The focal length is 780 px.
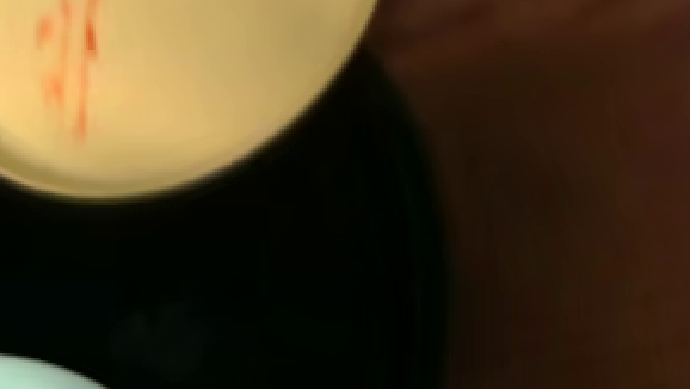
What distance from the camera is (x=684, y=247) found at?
0.271 meters

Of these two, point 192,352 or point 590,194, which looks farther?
point 590,194

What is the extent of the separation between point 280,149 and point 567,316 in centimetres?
10.8

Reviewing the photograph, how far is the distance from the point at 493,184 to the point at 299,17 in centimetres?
8.7

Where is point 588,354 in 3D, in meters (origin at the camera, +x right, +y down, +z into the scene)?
(0.072, 0.049, 0.253)

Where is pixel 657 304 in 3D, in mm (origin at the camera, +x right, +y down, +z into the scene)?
(94, 35, 262)

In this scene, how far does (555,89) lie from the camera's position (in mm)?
298

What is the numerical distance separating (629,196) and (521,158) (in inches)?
1.40

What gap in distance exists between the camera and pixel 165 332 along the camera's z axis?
0.247 meters

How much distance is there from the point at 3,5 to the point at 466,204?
0.618ft

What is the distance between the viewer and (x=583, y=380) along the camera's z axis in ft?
0.816

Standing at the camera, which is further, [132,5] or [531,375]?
[132,5]

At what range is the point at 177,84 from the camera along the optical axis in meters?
0.274

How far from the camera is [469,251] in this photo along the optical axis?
267mm

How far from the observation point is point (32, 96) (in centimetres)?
27.6

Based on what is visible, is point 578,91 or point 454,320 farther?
point 578,91

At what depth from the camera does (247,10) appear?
0.908ft

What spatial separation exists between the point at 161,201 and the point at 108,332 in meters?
0.051

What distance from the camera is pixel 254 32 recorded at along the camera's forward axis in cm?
27.3

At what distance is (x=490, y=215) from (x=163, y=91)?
12.1 centimetres

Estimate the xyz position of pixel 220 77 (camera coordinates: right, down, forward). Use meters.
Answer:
(-0.044, -0.041, 0.272)
